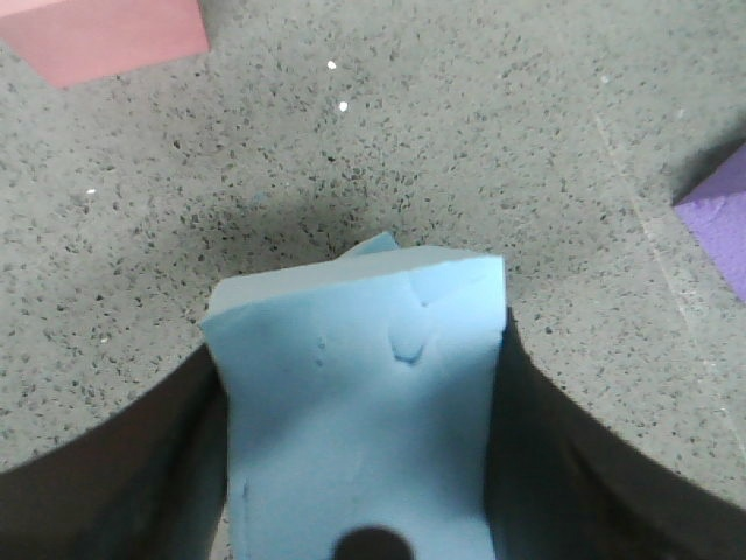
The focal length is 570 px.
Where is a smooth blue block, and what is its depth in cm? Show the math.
Pixel: (356, 362)
Endpoints: (353, 253), (353, 529)
Span in the image = 529 - 253 = 276 px
Real span ≈ 5.5 cm
Distance = focal length × real span / span in the image = 570 × 5.5 / 276 = 11.4 cm
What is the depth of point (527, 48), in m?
0.258
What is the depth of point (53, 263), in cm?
21.7
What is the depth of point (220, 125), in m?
0.231
